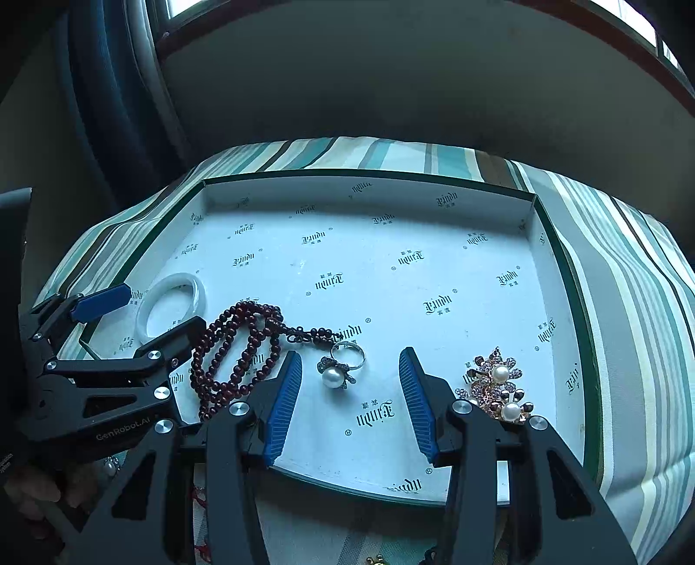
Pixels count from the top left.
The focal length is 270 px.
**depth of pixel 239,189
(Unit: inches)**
9.6 in or so.

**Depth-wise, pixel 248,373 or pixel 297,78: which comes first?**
Pixel 248,373, I think.

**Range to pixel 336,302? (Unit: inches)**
Estimated at 6.6 in.

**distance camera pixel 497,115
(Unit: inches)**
Depth: 17.4 in.

